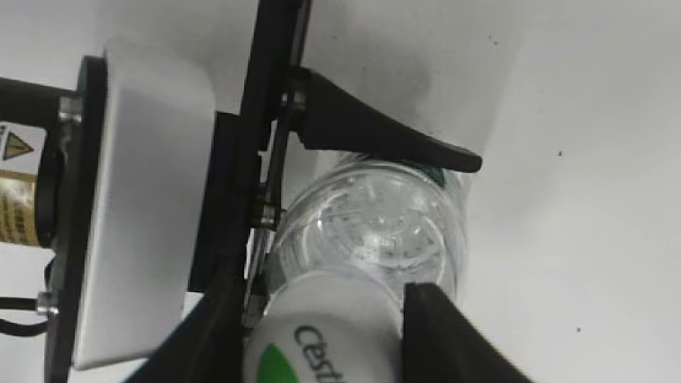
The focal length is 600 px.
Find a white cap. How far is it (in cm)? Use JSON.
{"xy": [323, 350], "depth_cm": 10.7}
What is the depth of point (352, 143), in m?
0.20
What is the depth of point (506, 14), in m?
0.25
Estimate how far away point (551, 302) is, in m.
0.28
